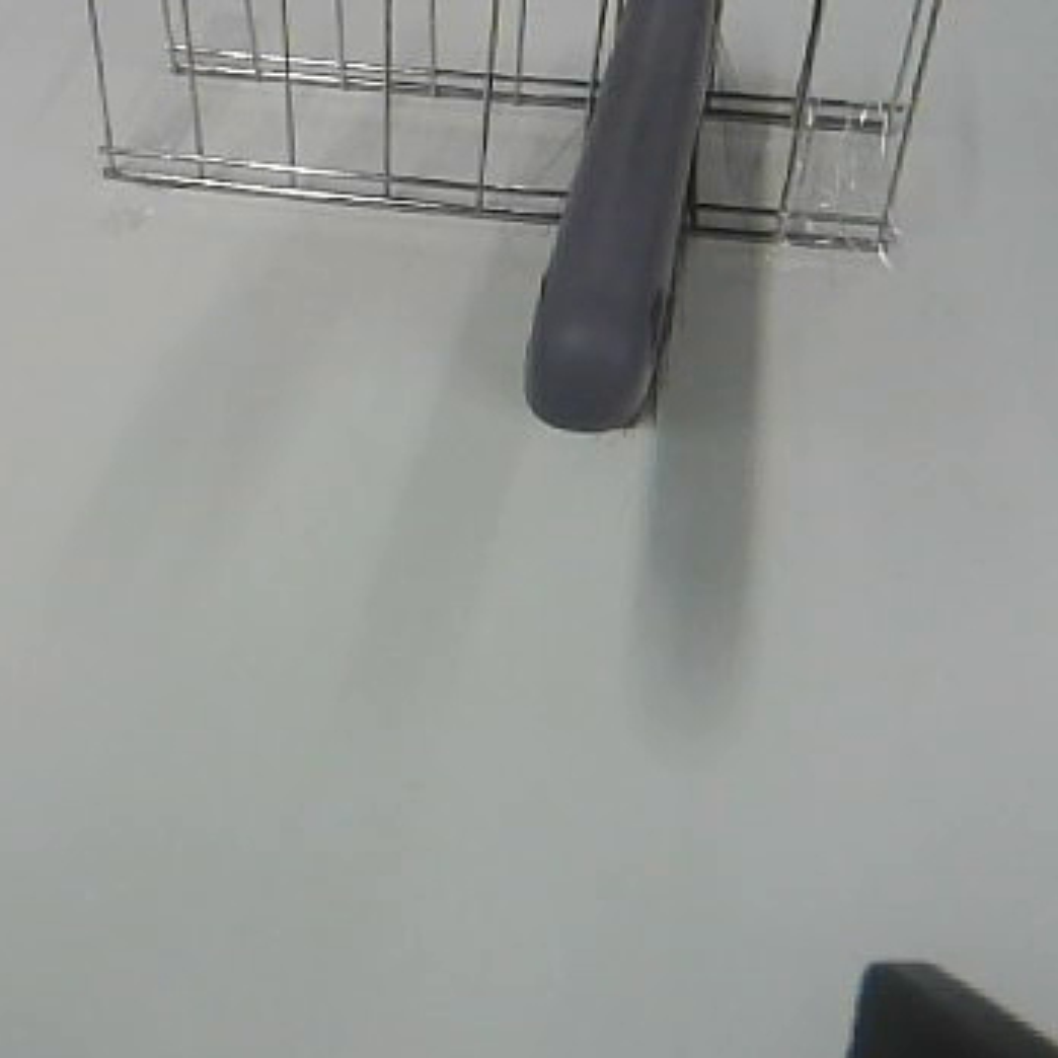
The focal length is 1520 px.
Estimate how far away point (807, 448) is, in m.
0.487
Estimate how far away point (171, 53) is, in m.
0.643
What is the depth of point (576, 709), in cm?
42.4
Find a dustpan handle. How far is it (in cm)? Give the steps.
Position in the image: (600, 311)
Endpoints: (567, 201), (681, 222)
Size in pixels = √((681 - 567)² + (222 - 201)²) = 116 px
Actual size ≈ 2.7 cm
Depth = focal length · actual size / size in pixels = 1520 · 2.7 / 116 = 35.4 cm
